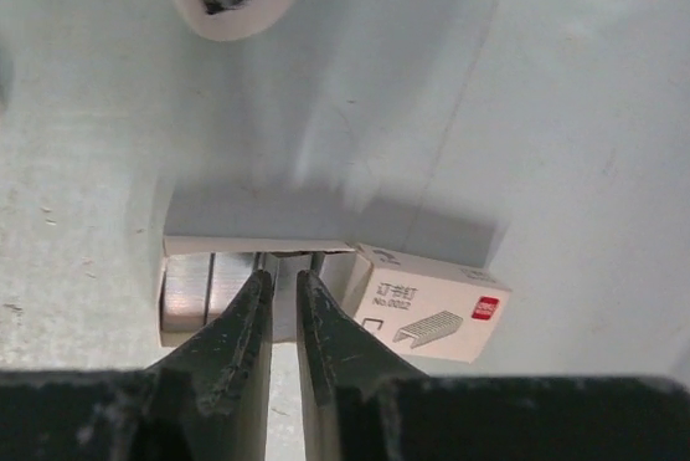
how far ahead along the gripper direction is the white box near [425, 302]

~6 millimeters

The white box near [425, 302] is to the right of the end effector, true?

Yes

